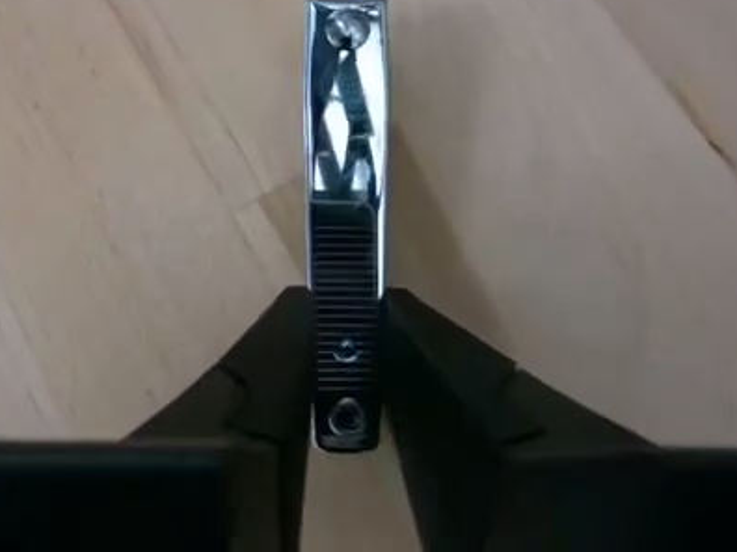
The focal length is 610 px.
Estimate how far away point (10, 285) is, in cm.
10.0
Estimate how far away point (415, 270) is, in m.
0.100
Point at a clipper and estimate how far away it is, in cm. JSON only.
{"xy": [348, 21], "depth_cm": 9.8}
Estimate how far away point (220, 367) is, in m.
0.075
